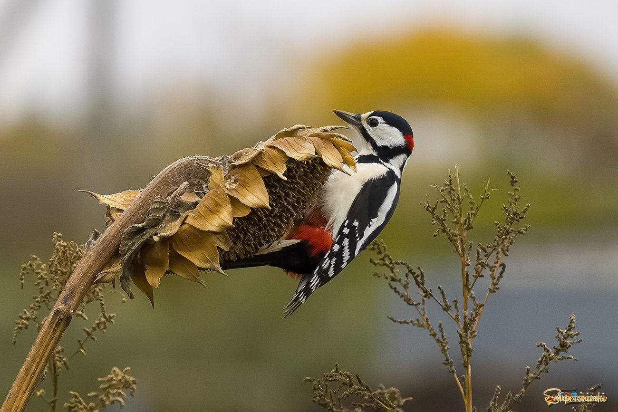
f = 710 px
The camera is separated from the great spotted woodpecker seen at <343, 208> by 55.3 cm.
